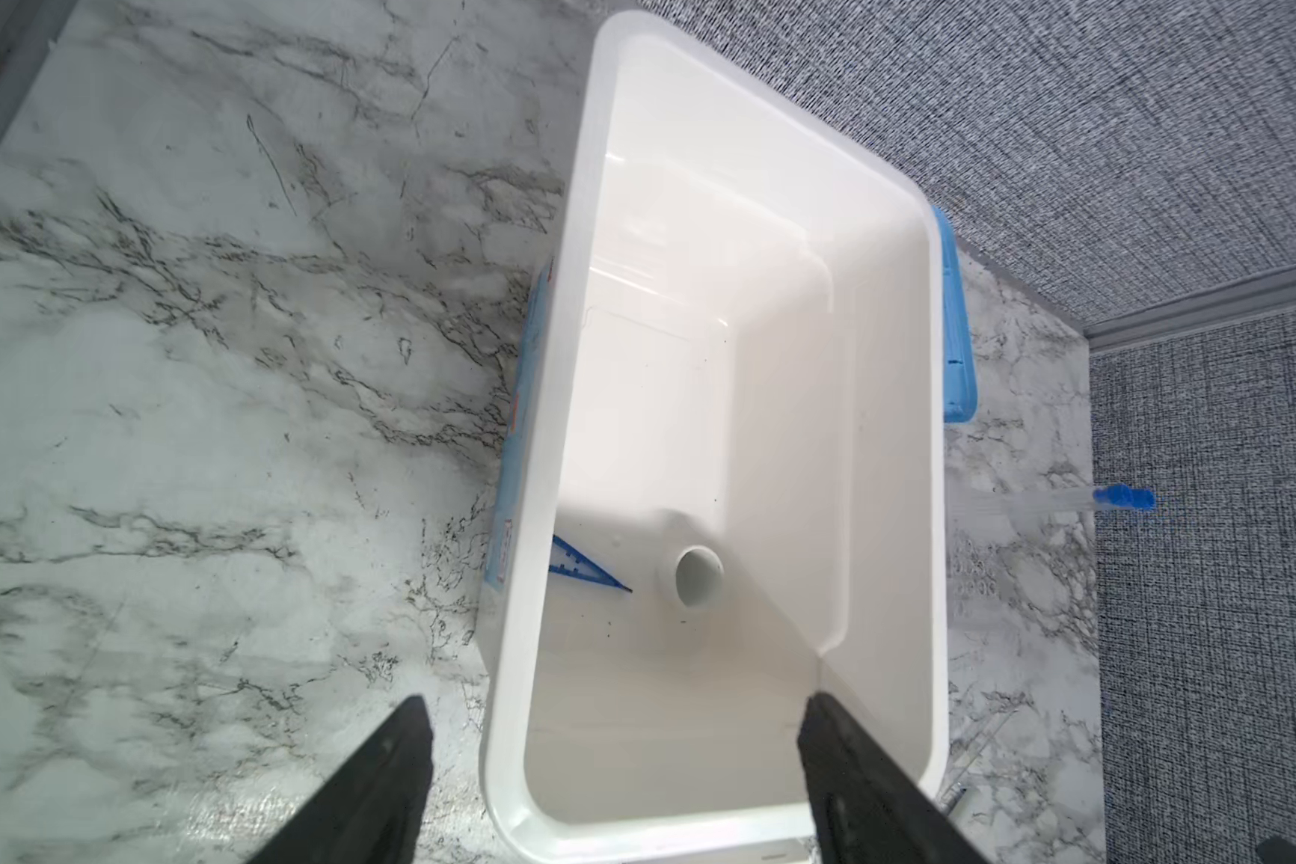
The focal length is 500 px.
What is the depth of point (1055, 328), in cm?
71.3
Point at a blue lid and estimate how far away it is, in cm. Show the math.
Pixel: (960, 381)
Edge pixels: (951, 226), (961, 422)
Apparent span = √((961 − 951)² + (422 − 226)²) = 196 px
Real span ≈ 22.3 cm
Depth = focal length × real span ÷ apparent span = 500 × 22.3 ÷ 196 = 56.9 cm
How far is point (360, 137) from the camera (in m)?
0.33
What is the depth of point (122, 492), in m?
0.26
